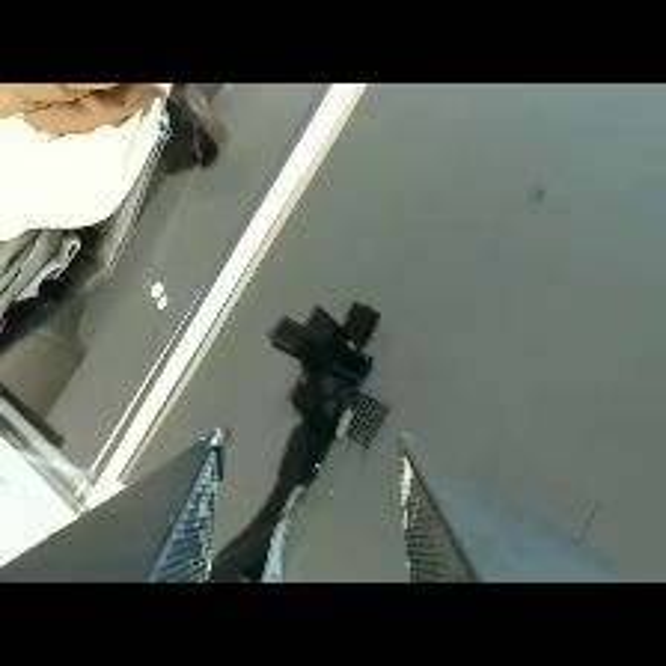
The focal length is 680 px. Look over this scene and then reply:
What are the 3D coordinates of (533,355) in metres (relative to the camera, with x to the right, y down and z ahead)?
(0.156, -0.009, 0.435)

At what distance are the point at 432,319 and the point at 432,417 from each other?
0.073 meters

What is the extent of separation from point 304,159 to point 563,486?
0.359 m

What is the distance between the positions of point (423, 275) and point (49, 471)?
0.384 meters

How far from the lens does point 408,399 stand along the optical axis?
470 millimetres

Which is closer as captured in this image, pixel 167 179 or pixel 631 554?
pixel 631 554

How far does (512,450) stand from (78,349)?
43.0 centimetres

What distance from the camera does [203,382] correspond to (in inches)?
22.50

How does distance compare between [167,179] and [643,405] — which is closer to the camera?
[643,405]

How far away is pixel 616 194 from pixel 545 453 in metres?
0.176

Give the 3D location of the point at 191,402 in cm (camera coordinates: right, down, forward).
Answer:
(-8.2, 2.8, 57.1)

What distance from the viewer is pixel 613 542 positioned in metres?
0.373

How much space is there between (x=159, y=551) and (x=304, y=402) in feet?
1.281

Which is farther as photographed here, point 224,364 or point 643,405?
point 224,364

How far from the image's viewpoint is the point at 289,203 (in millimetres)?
594

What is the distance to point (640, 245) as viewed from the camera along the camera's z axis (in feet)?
1.388

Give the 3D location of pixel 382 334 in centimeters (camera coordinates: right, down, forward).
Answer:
(6.8, -2.6, 50.0)

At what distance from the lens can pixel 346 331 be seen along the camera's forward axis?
503 mm

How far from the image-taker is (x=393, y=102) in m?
0.569

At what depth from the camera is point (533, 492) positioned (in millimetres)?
404

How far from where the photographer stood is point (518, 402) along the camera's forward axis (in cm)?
42.9
